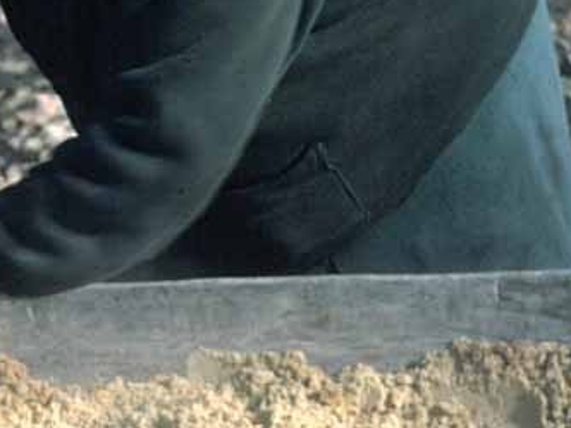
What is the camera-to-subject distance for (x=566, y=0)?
11.0m

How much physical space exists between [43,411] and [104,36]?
0.95 m

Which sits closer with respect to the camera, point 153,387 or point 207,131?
point 207,131

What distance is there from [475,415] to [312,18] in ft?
3.33

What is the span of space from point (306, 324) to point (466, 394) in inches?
11.9

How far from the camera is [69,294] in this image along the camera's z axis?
4903 mm

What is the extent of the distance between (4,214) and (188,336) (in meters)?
1.04

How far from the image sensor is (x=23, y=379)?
4879 millimetres

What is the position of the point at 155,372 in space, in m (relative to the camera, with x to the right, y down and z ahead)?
(-0.21, 0.26, 4.90)

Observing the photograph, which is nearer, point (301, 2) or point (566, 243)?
point (301, 2)

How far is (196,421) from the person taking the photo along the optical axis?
15.1 ft

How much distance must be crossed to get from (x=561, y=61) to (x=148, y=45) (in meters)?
6.56

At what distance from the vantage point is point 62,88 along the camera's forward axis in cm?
471

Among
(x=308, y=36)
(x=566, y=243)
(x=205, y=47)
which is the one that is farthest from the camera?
(x=566, y=243)

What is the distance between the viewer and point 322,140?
180 inches

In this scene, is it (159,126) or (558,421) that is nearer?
(159,126)

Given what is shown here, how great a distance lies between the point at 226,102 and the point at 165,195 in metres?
0.17

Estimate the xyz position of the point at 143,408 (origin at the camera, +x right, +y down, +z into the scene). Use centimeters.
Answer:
(-23, 31, 476)

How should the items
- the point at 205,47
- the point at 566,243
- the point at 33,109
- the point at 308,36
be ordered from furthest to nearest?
the point at 33,109 > the point at 566,243 > the point at 308,36 > the point at 205,47

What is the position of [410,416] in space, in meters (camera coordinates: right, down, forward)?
(0.20, 0.32, 4.69)

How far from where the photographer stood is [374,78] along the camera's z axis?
14.8 ft

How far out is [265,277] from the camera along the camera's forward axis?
494cm

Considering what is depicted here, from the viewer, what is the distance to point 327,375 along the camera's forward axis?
4861 mm
